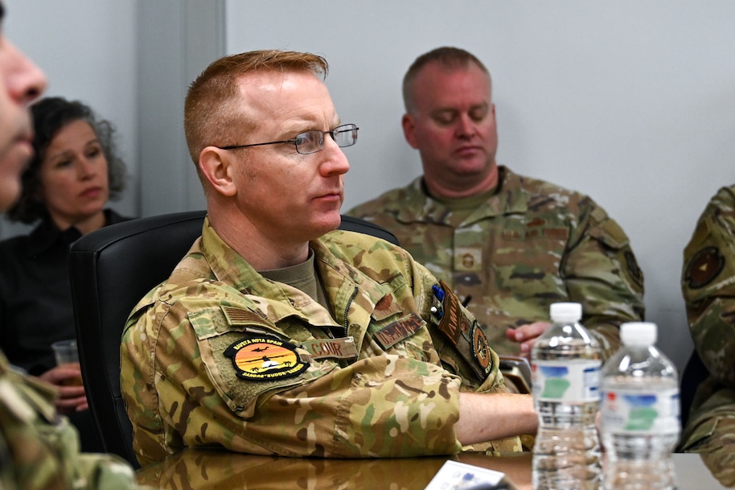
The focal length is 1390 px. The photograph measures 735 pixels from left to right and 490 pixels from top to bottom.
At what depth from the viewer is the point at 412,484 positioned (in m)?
1.61

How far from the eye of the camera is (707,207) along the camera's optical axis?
12.6 ft

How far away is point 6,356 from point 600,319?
1602 mm

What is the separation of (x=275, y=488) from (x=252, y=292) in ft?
1.80

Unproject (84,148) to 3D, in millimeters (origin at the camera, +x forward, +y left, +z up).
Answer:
(3772, 779, 266)

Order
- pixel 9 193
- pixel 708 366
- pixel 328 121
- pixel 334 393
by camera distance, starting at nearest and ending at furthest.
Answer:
pixel 9 193 → pixel 334 393 → pixel 328 121 → pixel 708 366

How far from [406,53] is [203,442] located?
7.93ft

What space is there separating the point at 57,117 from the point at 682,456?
2369 millimetres

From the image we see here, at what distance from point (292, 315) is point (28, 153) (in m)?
0.97

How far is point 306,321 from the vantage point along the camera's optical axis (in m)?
2.03

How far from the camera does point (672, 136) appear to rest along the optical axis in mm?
4059

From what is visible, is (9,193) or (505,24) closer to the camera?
(9,193)

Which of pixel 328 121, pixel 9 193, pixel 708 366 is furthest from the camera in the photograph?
pixel 708 366

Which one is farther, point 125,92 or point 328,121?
point 125,92

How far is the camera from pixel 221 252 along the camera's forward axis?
2122mm

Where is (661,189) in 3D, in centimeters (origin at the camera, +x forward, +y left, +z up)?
(407, -84, 16)

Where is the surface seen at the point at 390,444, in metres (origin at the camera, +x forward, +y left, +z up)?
(1.79, -0.03, -0.26)

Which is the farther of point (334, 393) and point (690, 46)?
point (690, 46)

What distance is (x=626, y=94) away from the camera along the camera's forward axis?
4.07m

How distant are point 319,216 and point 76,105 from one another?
1.86 metres

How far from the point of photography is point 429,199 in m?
3.90

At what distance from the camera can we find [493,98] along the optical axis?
13.5 ft

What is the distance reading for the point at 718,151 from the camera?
405 cm
